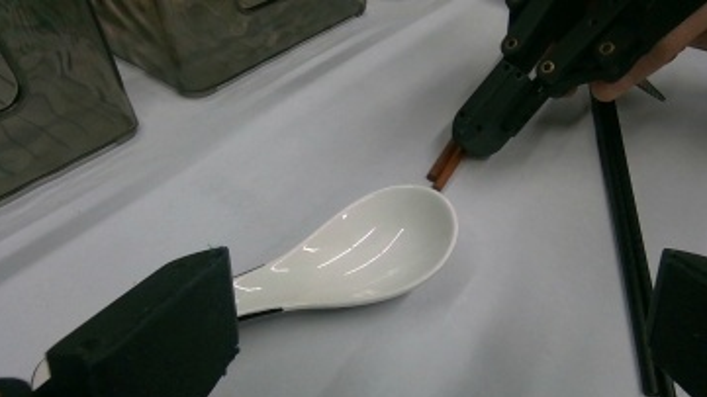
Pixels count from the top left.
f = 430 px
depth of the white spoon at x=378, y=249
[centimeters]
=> Approximately 15.4 cm
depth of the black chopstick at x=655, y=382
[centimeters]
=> Approximately 14.5 cm
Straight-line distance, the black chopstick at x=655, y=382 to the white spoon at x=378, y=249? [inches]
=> Approximately 4.2 in
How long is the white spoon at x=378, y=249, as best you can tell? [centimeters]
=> Approximately 6.8 cm
